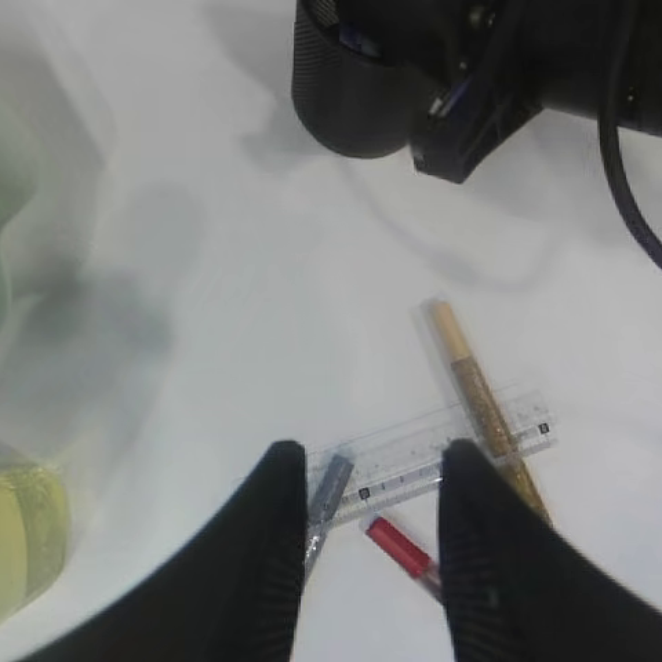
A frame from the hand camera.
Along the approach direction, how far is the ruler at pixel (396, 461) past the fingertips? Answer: 0.199 m.
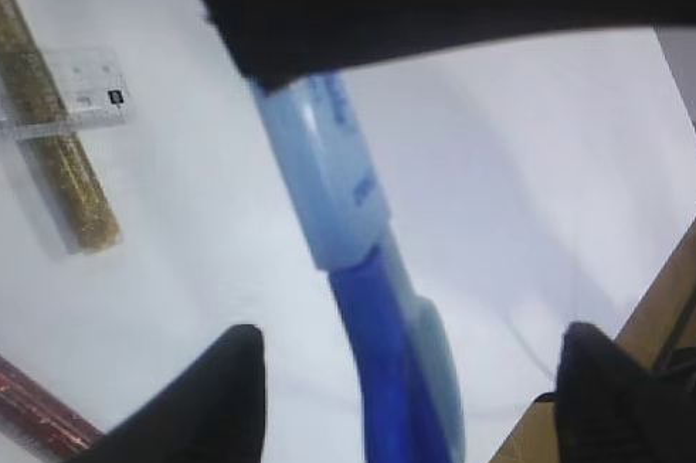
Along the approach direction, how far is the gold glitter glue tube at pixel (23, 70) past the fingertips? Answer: 0.125 m.
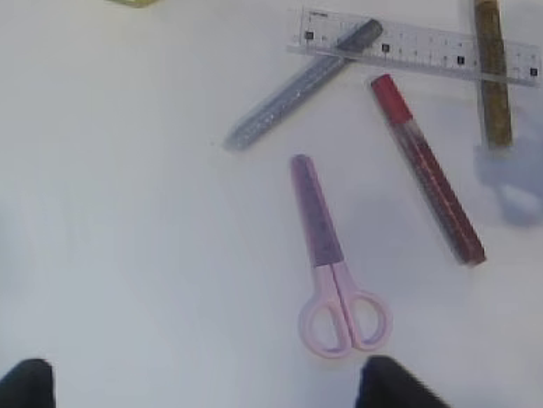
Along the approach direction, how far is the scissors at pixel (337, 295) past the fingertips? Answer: 0.262 m.
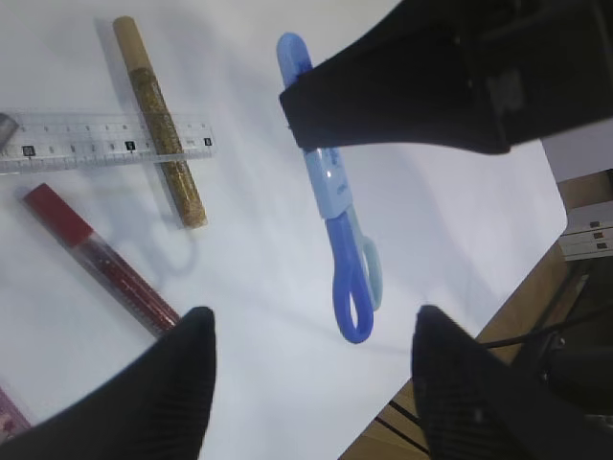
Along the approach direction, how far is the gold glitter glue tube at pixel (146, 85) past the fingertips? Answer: 0.183 m.
